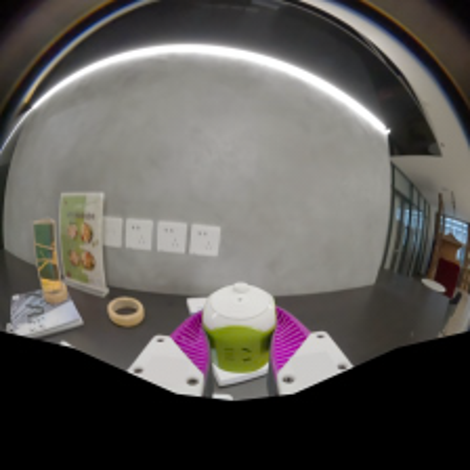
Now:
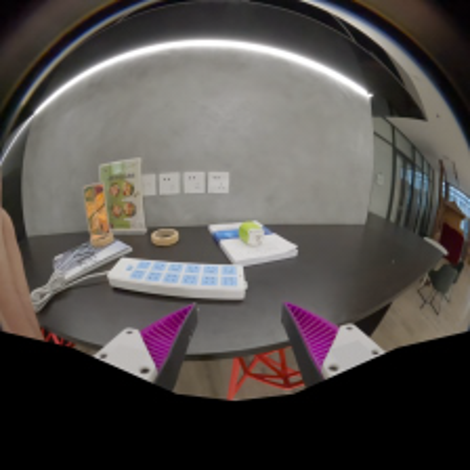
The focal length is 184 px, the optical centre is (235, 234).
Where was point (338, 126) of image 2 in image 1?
[358, 170]
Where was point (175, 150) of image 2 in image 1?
[150, 187]
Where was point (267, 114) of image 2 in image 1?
[278, 149]
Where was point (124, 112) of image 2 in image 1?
[99, 127]
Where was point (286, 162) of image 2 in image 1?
[297, 216]
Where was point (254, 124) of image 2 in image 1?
[261, 162]
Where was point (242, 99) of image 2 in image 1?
[247, 126]
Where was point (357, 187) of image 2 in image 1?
[372, 244]
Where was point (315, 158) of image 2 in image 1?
[332, 211]
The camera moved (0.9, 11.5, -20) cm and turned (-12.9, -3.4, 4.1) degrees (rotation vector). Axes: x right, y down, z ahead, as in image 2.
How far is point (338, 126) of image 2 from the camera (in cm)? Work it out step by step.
Same point in image 1: (358, 170)
Lens distortion: too large to triangulate
Depth by eye ≈ 73.6 cm
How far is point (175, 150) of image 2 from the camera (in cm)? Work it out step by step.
Same point in image 1: (150, 187)
Lens distortion: too large to triangulate
Depth by eye ≈ 65.8 cm
